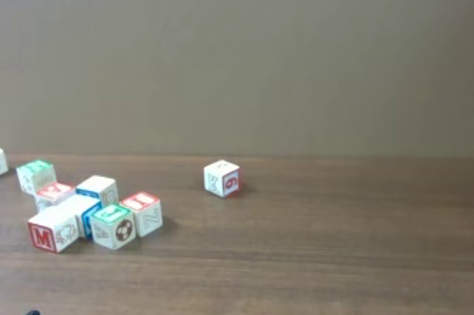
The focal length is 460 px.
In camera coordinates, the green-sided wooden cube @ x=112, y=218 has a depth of 42.9cm.
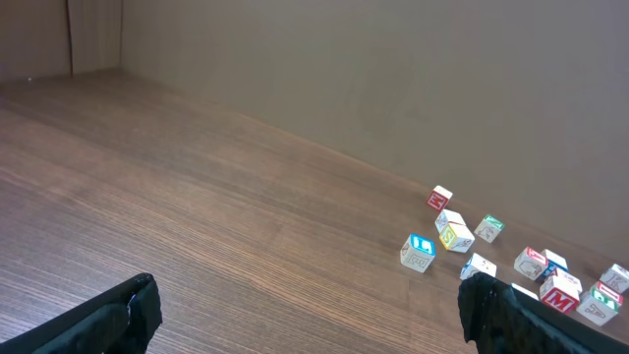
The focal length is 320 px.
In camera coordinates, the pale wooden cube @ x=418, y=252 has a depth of 38.1cm.
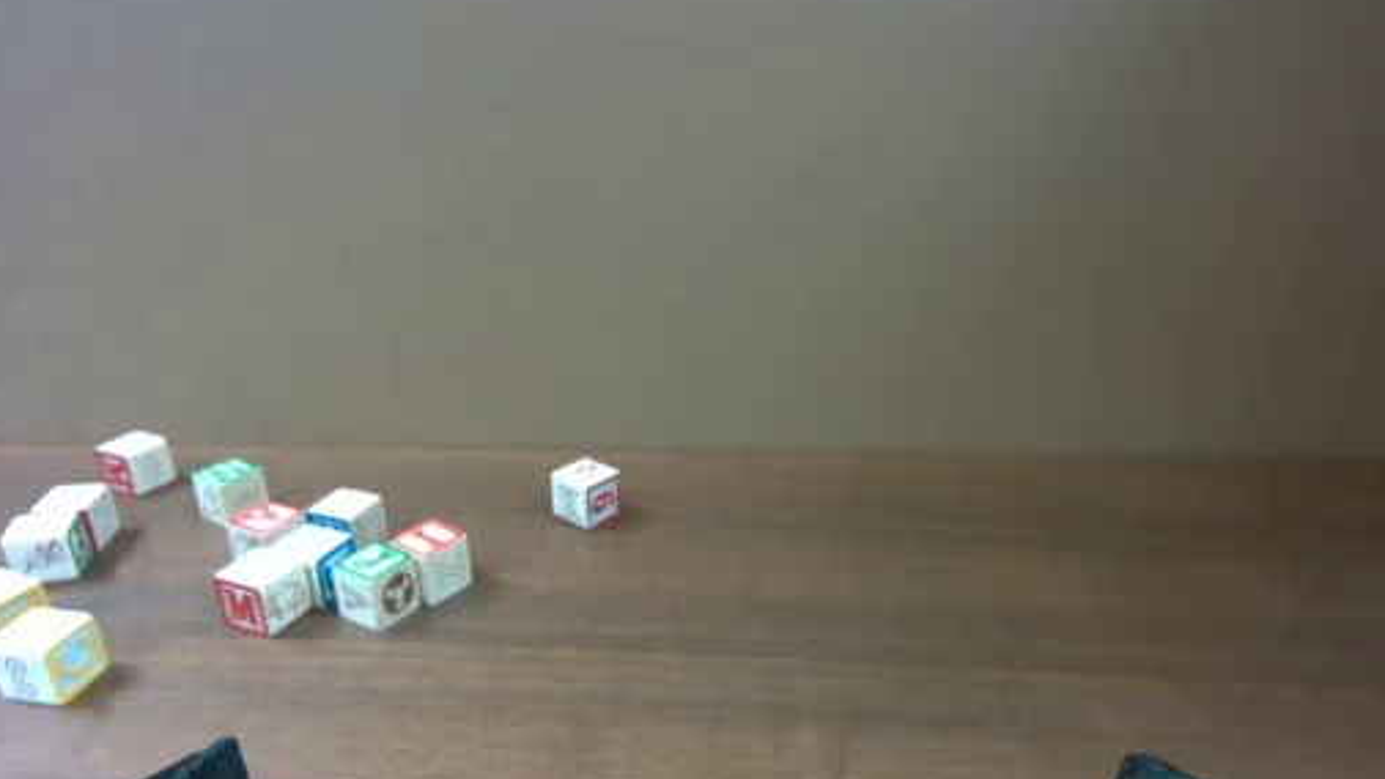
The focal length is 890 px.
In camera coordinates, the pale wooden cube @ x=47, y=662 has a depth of 37.6cm.
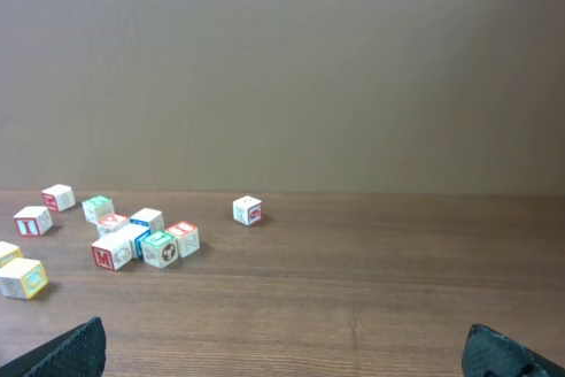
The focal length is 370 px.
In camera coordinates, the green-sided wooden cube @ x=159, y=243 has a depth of 42.9cm.
